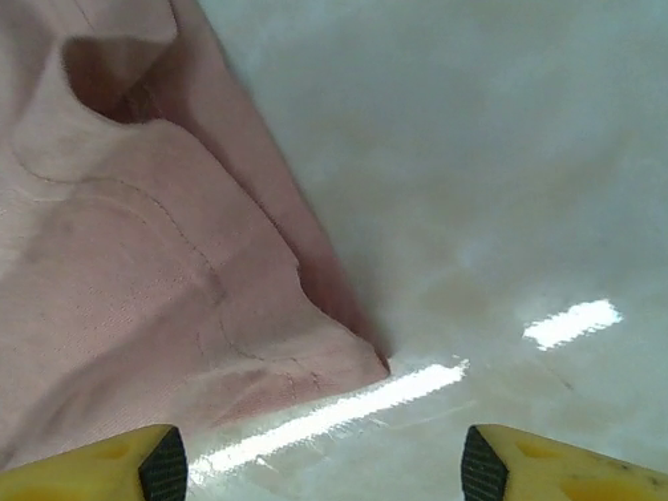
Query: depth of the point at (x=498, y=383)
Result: Roughly 12.8 cm.
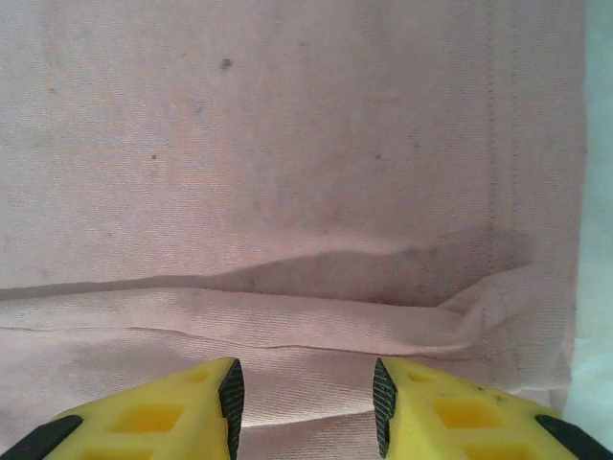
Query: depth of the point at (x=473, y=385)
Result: Roughly 7.4 cm.
